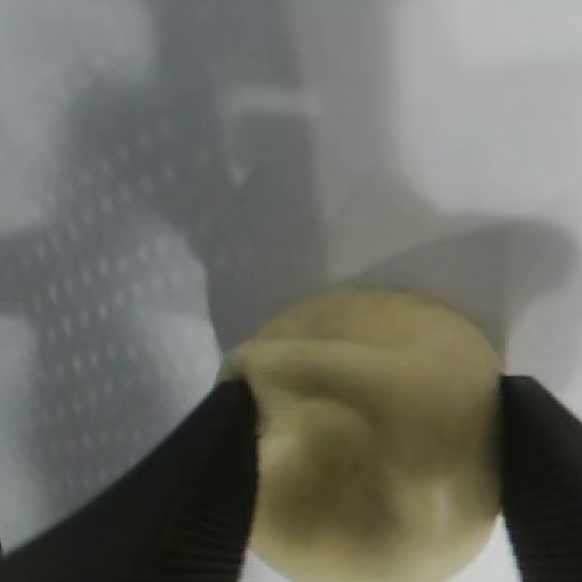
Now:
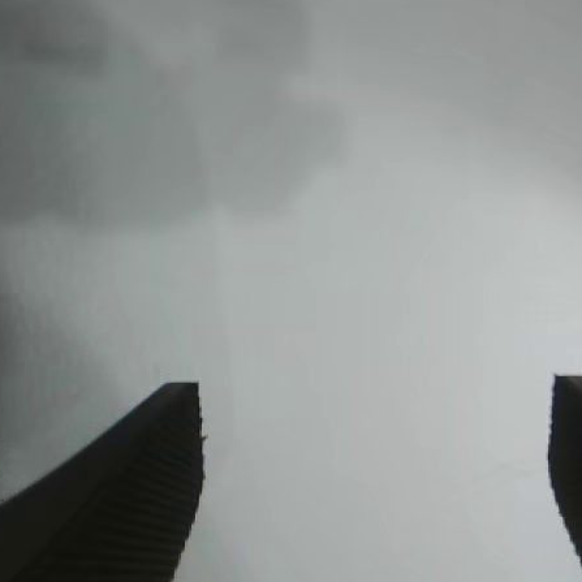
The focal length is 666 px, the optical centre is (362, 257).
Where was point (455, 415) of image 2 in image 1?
out of view
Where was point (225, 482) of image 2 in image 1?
out of view
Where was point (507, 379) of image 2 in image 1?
out of view
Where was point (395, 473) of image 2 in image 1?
out of view
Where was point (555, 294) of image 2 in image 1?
out of view
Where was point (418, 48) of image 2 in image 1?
out of view
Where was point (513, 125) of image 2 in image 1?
out of view
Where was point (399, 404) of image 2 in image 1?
out of view
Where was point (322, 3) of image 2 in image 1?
out of view
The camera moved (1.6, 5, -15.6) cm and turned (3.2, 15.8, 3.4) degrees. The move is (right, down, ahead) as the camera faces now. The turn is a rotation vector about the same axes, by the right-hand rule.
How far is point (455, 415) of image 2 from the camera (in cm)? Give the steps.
Same point in image 1: out of view, so can't triangulate
Estimated depth ≈ 33.4 cm
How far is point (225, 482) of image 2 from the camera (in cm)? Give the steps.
Same point in image 1: out of view, so can't triangulate
Estimated depth ≈ 33.7 cm
